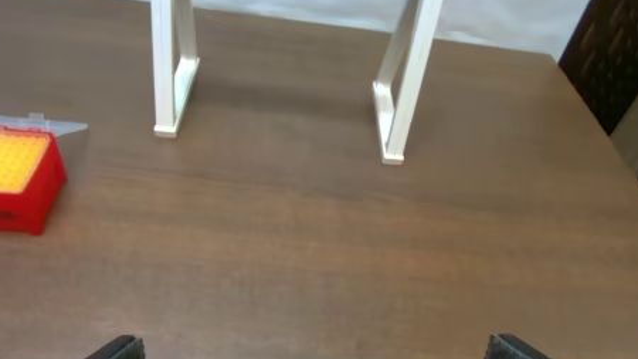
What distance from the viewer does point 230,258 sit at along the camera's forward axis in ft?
1.498

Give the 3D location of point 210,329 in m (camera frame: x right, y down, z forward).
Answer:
(-0.095, 0.132, 0.401)

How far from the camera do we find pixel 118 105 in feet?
1.933

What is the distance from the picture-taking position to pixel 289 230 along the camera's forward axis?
49.2cm

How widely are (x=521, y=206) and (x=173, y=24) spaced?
0.458 m

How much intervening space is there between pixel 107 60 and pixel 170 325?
0.423m

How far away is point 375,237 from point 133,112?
0.338 m

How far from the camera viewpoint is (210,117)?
602mm

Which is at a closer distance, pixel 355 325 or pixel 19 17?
pixel 355 325

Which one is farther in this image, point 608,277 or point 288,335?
point 608,277

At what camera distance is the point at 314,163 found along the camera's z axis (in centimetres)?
57.1

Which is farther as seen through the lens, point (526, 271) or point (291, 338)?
point (526, 271)

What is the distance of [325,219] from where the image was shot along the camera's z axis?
1.677ft

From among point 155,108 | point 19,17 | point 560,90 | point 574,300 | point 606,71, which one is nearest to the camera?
point 574,300

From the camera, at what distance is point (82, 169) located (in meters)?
0.507

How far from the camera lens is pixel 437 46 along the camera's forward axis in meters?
0.832

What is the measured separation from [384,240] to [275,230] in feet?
0.389

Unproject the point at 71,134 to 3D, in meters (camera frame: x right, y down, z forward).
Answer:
(-0.290, -0.053, 0.542)

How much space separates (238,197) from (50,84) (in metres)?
0.308

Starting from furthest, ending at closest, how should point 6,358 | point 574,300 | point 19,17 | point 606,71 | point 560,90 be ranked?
point 606,71, point 560,90, point 19,17, point 574,300, point 6,358

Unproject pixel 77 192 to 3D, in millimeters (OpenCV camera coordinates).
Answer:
(-254, 14, 484)

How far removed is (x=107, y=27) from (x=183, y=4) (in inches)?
8.25

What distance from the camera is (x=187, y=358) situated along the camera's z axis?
381mm
